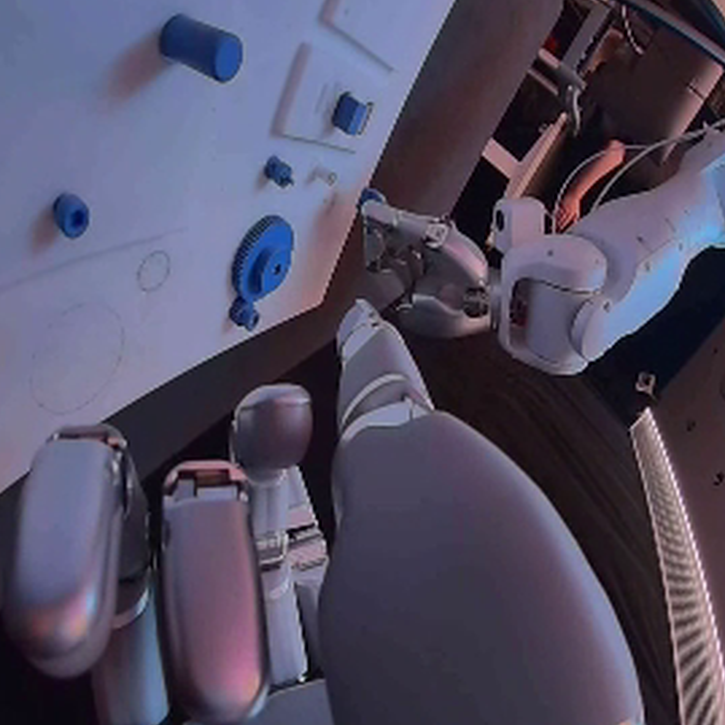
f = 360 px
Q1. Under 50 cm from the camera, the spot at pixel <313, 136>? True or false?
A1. true

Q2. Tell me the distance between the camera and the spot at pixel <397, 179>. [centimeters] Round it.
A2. 44 cm or so.

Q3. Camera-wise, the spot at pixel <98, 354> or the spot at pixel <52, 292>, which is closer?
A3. The spot at pixel <52, 292> is closer.

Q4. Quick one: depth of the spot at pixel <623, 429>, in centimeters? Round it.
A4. Around 241 cm.

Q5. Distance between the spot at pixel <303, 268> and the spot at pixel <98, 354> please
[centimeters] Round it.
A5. They're about 22 cm apart.

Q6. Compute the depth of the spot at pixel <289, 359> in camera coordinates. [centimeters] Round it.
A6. That's 48 cm.

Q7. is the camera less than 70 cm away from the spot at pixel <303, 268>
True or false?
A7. true

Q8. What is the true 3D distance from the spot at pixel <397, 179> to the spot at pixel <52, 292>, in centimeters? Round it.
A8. About 39 cm.

